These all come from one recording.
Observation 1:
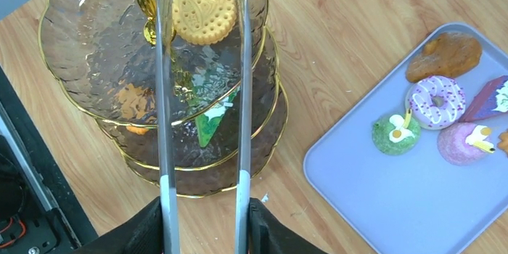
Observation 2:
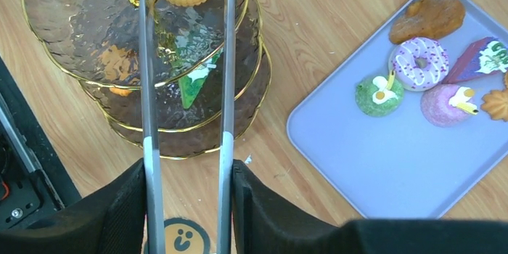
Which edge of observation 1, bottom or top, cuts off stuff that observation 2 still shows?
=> bottom
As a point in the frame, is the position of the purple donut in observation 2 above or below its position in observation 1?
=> above
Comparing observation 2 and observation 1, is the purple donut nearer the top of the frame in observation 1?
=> no
